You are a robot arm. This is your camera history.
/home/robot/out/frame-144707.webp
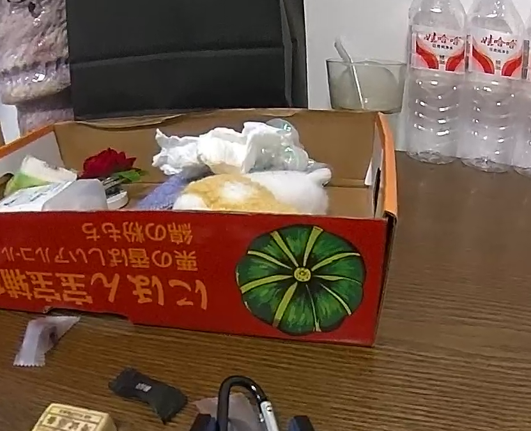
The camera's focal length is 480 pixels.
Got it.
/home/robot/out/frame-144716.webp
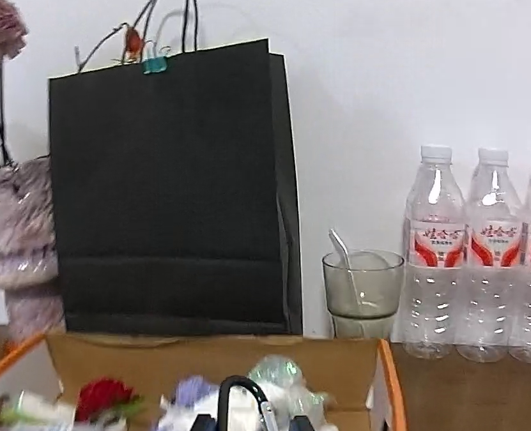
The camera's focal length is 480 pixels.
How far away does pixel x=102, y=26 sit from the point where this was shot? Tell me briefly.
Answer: That's 55.5 cm.
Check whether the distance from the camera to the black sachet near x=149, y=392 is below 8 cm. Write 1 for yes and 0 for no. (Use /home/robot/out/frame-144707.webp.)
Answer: 0
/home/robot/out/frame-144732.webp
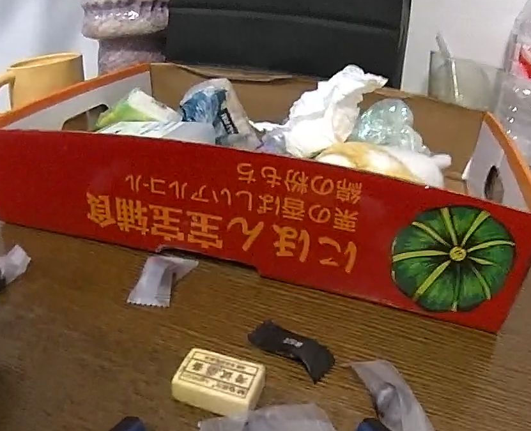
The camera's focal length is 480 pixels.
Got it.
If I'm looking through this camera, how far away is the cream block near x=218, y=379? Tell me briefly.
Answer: It's 16.8 cm away.
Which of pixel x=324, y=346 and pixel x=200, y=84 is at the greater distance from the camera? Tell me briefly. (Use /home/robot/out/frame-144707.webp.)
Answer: That would be pixel x=200, y=84.
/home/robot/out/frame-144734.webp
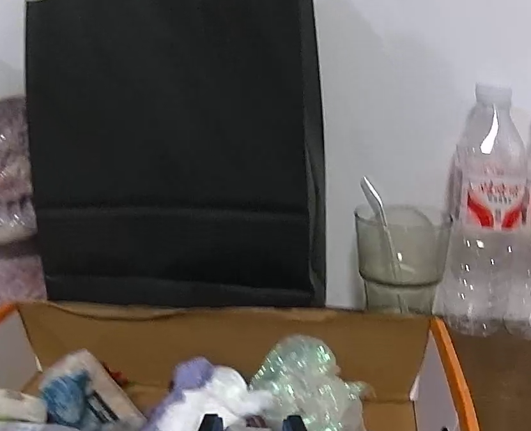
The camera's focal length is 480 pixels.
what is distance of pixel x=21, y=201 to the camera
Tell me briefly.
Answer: The camera is 43.5 cm from pixel x=21, y=201.
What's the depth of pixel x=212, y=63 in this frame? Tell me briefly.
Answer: Roughly 33.7 cm.
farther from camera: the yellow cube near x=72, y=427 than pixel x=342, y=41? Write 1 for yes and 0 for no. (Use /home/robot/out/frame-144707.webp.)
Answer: 0
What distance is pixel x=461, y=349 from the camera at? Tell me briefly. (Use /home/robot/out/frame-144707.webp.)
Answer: It's 22.2 cm away.
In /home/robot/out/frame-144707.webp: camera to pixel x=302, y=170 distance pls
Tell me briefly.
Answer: The depth is 36.8 cm.
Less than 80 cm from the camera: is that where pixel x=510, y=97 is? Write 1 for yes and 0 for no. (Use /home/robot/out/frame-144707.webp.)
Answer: 1
